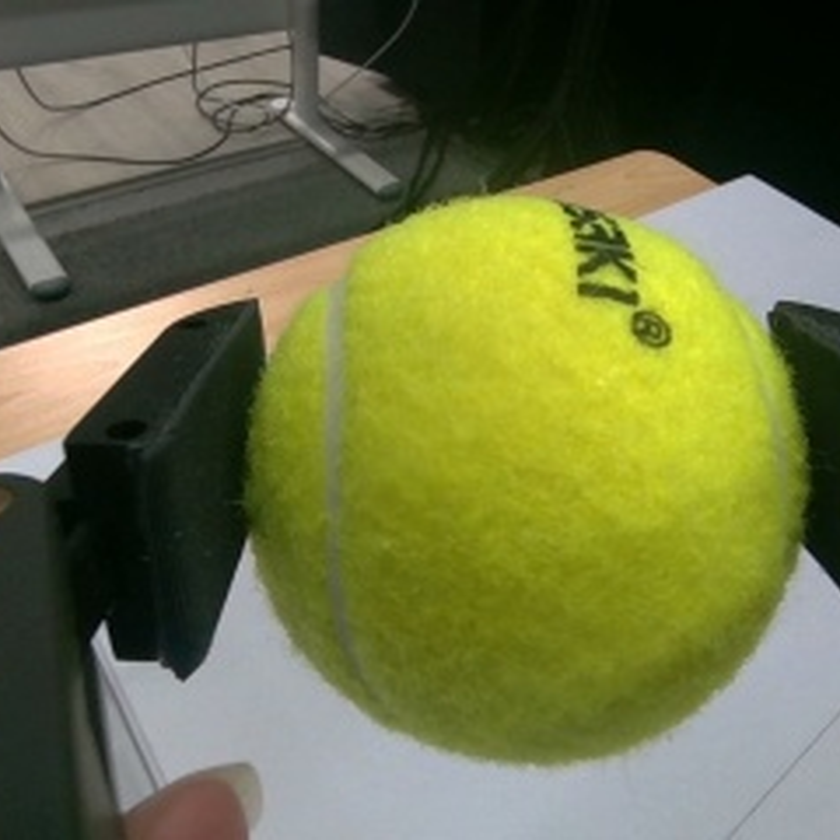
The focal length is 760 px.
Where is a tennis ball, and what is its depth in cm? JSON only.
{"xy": [523, 498], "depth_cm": 7.5}
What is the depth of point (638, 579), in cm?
7.7
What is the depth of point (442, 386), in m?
0.078
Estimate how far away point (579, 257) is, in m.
0.085
